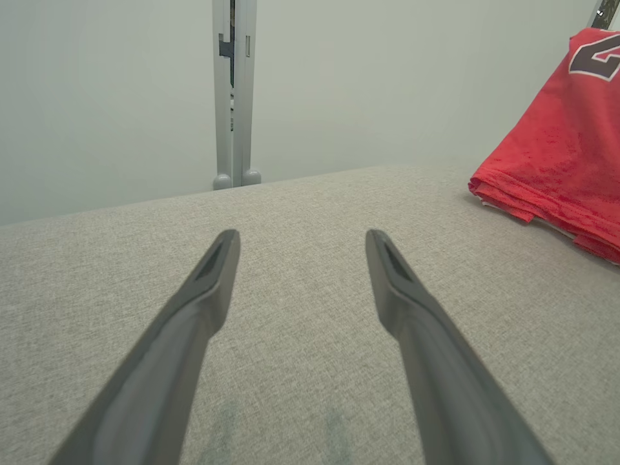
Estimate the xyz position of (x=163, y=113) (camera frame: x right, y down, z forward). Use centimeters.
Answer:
(-25.5, -20.9, 52.8)

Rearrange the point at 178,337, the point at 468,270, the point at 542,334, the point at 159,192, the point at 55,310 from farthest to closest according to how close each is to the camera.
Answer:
the point at 159,192 > the point at 468,270 > the point at 542,334 > the point at 55,310 > the point at 178,337

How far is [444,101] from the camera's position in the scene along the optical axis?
860 mm

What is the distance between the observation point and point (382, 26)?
666 millimetres

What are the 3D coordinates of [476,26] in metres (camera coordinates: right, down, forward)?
(0.418, -0.516, 0.775)

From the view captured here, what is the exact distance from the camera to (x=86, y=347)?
0.510 ft

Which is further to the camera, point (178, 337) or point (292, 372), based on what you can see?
point (292, 372)

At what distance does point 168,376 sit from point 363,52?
2.493 feet

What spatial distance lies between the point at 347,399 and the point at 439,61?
866 millimetres

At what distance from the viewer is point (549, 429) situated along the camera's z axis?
0.160m

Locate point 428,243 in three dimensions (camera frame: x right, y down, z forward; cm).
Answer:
(10.3, 1.0, 28.1)

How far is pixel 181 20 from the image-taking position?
47.0 cm

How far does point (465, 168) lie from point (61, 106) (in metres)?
0.624

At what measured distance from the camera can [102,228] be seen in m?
0.245

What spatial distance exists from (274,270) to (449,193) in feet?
0.873

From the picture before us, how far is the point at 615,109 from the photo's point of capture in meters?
0.296

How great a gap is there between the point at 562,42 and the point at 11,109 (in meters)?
1.379

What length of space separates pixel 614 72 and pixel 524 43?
761mm

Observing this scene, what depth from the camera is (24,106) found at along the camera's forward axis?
0.415 m

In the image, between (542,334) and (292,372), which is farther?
(542,334)

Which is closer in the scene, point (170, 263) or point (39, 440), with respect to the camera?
point (39, 440)

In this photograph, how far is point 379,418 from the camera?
150 mm

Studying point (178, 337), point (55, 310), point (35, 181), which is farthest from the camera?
point (35, 181)
